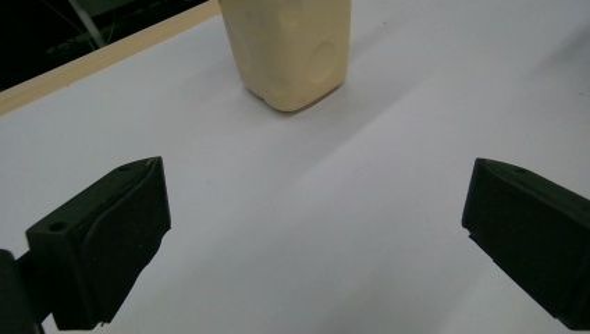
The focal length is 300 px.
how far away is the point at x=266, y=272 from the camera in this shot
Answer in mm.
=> I'd say 182 millimetres.
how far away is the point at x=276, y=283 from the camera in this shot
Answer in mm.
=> I'd say 177 millimetres.
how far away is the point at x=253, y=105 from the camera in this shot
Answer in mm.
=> I'd say 277 millimetres.
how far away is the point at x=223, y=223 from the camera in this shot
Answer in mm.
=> I'd say 205 millimetres.
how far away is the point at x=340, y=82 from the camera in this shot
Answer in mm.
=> I'd say 271 millimetres.
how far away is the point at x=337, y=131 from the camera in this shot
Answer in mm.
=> I'd say 248 millimetres.
